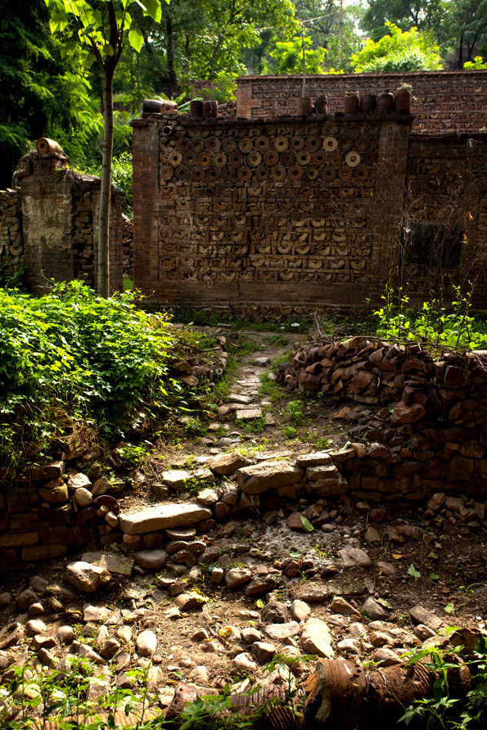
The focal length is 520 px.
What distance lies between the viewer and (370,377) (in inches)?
199

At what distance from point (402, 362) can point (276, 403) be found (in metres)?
1.54

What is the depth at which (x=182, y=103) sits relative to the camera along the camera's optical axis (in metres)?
19.6

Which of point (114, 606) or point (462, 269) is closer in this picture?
point (114, 606)

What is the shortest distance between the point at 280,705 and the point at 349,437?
104 inches

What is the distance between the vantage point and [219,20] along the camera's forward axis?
855 inches

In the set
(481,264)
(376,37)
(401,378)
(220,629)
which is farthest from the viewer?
(376,37)

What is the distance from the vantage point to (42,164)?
30.1 feet

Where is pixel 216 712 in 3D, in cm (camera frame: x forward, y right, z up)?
(239, -12, -159)

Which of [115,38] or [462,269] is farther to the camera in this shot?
[462,269]

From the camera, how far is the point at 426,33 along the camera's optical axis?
28588 millimetres

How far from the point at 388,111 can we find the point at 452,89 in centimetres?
812

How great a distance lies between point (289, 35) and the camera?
24.0 m

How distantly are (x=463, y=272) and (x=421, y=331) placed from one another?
4.41 metres

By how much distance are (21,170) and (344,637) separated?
30.5 ft

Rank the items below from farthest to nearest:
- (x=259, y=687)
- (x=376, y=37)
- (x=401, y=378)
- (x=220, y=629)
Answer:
(x=376, y=37)
(x=401, y=378)
(x=220, y=629)
(x=259, y=687)

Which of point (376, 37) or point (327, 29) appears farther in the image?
point (327, 29)

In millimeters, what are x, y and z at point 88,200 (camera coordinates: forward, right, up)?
(9091, -2693, 2858)

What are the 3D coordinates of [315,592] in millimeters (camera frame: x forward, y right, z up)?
(3508, 484, -1530)

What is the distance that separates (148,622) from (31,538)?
3.68 feet

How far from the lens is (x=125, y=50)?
20500 millimetres

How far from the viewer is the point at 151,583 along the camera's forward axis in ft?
12.1

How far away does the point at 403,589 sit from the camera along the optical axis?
11.9ft
